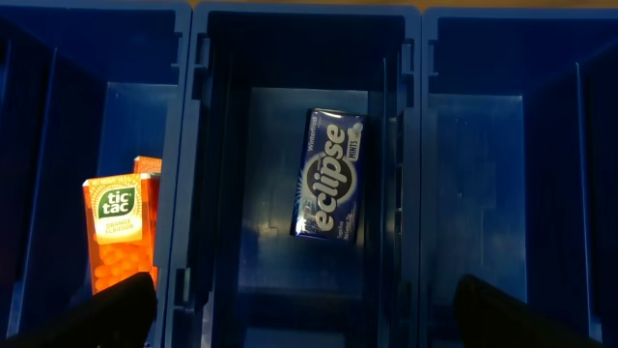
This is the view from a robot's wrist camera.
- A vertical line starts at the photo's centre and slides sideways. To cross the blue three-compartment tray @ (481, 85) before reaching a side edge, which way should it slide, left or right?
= right
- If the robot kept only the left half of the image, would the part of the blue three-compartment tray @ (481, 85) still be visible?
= no
